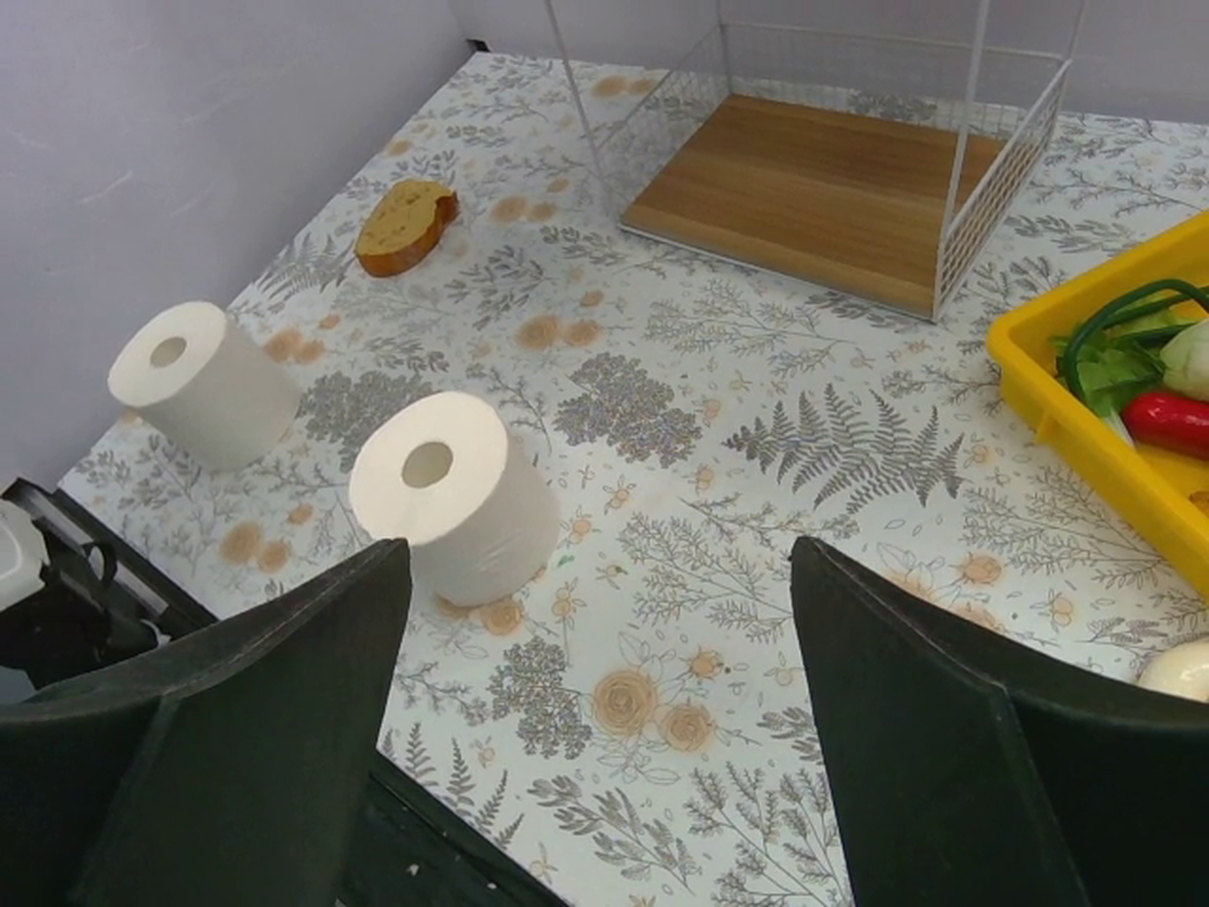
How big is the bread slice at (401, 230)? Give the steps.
Physical span ≈ 11.4 cm
Edge pixels: (371, 272), (436, 184)
Span in pixels = sqrt((436 - 371)^2 + (272 - 184)^2) = 109 px
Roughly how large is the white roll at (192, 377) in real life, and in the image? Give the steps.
Physical span ≈ 14.1 cm
Edge pixels: (143, 329), (266, 449)
Span in pixels = sqrt((266 - 143)^2 + (449 - 329)^2) = 172 px
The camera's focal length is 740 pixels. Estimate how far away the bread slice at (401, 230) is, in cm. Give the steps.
Depth = focal length * physical span / span in pixels = 740 * 11.4 / 109 = 77.4 cm
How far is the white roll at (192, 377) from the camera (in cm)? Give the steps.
Depth = focal length * physical span / span in pixels = 740 * 14.1 / 172 = 60.7 cm
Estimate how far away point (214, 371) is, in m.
0.589
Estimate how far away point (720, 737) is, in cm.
42.7
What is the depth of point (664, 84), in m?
0.781
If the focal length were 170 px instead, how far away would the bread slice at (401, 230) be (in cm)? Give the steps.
Depth = focal length * physical span / span in pixels = 170 * 11.4 / 109 = 17.8 cm
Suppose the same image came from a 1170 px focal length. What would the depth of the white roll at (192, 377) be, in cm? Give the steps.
Depth = focal length * physical span / span in pixels = 1170 * 14.1 / 172 = 95.9 cm
